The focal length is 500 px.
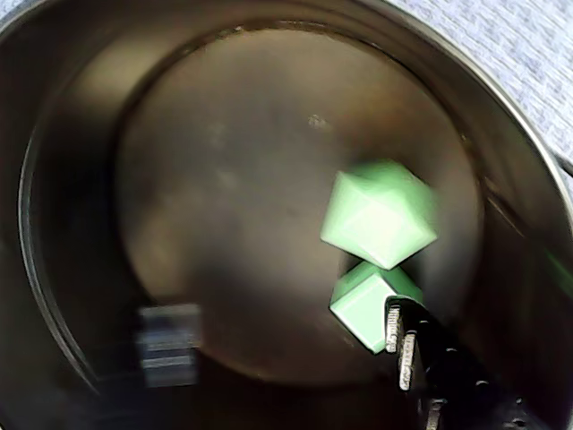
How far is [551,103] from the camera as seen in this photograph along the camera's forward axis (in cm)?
14.5
